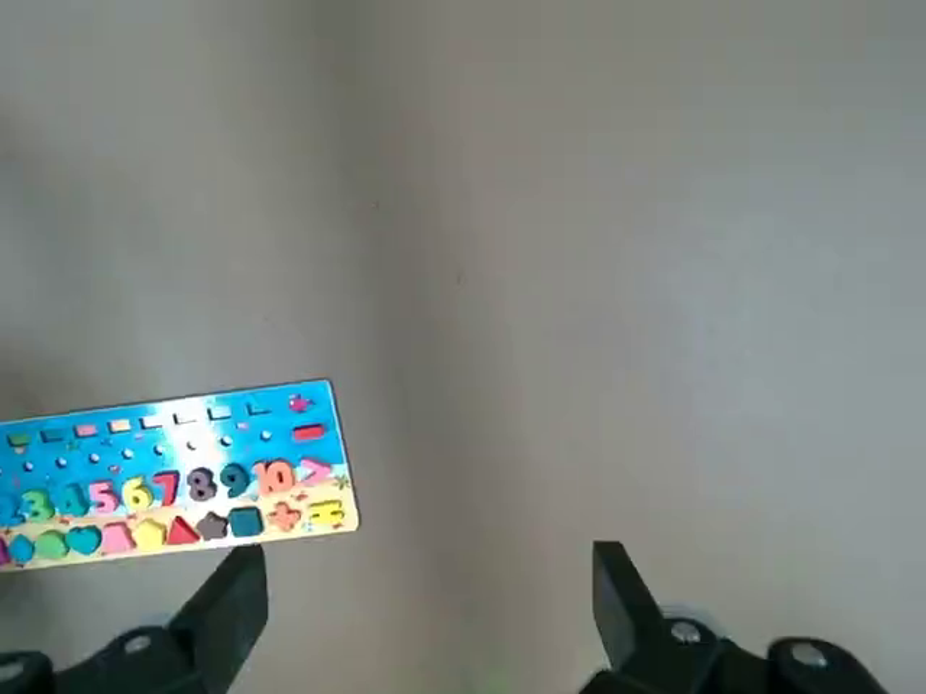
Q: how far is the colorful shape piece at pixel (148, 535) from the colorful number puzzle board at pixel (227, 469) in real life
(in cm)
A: 13.2cm
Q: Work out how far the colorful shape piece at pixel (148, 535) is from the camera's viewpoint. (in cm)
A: Somewhere near 64.0cm.
